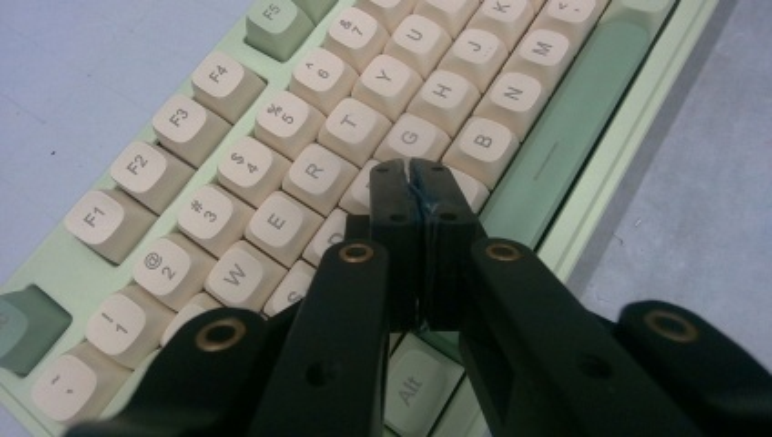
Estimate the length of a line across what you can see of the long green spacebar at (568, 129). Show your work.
Real size: about 1.7 cm
Edges: (543, 114), (594, 145)
Size in the image = sqrt((594 - 543)^2 + (145 - 114)^2) = 60 px
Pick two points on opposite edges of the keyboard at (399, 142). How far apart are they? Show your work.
Real size: about 22.0 cm
Edges: (29, 257), (687, 54)
Size in the image = sqrt((687 - 29)^2 + (257 - 54)^2) = 689 px
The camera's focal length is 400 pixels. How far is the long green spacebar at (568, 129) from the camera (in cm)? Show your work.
Depth = focal length * real size / size in the image = 400 * 1.7 / 60 = 11.3 cm
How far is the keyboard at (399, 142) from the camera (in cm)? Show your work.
Depth = focal length * real size / size in the image = 400 * 22.0 / 689 = 12.8 cm
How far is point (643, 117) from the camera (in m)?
0.121
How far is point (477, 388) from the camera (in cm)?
7.6
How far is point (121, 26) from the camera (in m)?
0.199
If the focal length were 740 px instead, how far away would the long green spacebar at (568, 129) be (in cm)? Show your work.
Depth = focal length * real size / size in the image = 740 * 1.7 / 60 = 21.0 cm
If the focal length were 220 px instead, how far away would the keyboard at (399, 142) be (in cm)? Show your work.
Depth = focal length * real size / size in the image = 220 * 22.0 / 689 = 7.0 cm
